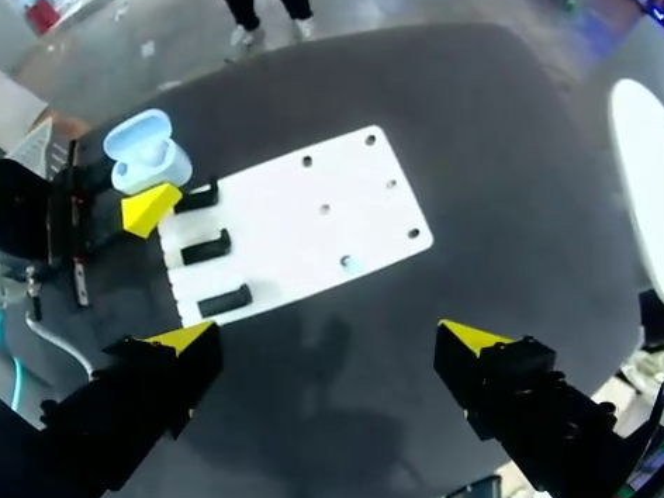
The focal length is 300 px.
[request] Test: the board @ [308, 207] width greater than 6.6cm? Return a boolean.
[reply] true
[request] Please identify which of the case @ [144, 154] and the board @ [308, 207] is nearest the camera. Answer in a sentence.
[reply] Looking at the case @ [144, 154] and the board @ [308, 207], what sits nearer the lens is the case.
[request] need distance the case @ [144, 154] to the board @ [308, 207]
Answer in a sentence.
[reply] The distance from the case @ [144, 154] to the board @ [308, 207] is 19.5cm.
